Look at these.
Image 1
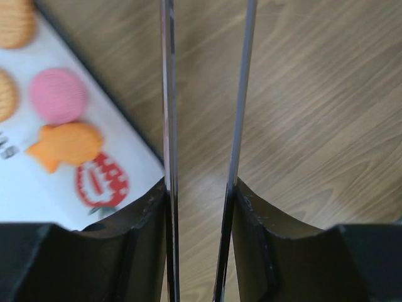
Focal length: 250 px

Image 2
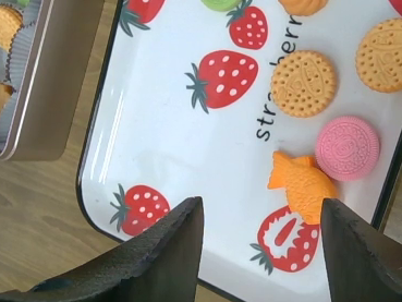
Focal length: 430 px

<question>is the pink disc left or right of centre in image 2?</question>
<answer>right</answer>
